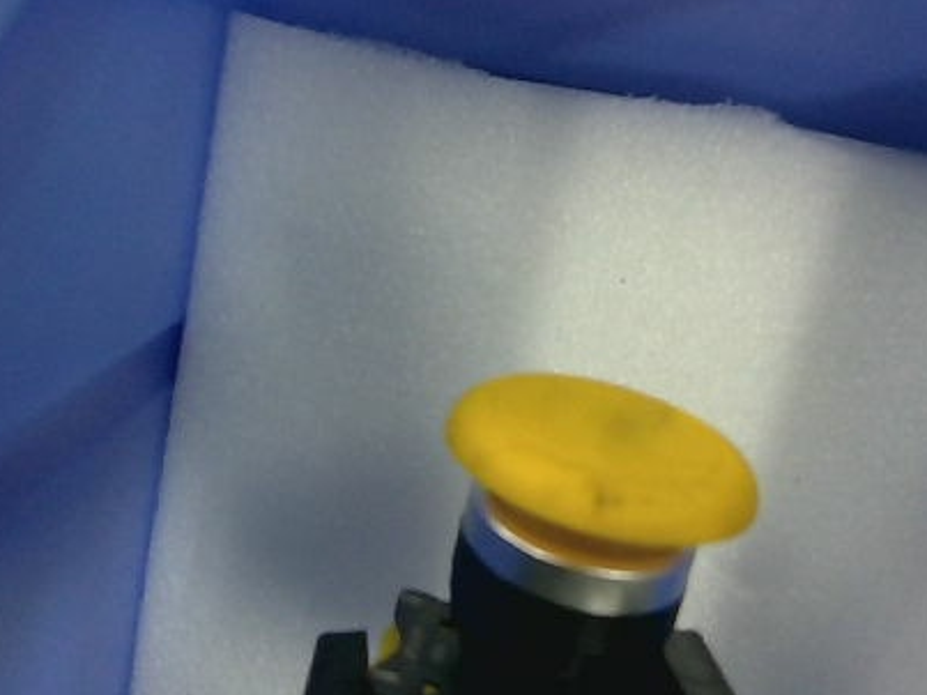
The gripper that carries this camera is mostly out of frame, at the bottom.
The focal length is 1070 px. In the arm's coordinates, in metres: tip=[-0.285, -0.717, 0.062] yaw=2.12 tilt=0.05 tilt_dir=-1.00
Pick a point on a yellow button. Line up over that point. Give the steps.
Yellow button: at (592, 468)
Spot straight below the gripper: (509, 693)
Error right in the image: about 0.011 m
Error up in the image: about 0.039 m
Image right, in the arm's axes = (cos(yaw), sin(yaw)) = (cos(2.12), sin(2.12)) = (-0.522, 0.853)
Image up, in the arm's axes = (-sin(yaw), cos(yaw)) = (-0.853, -0.522)
Move = error right * image right + error up * image up = 0.011 * (-0.522, 0.853) + 0.039 * (-0.853, -0.522) = (-0.039, -0.011) m
Goal = tip + move = (-0.285, -0.717) + (-0.039, -0.011) = (-0.324, -0.728) m
Distance to move = sqrt((-0.039)^2 + (-0.011)^2) = 0.041 m
Lined up before moving (within 0.02 m)? 0.041 >= 0.02, so no
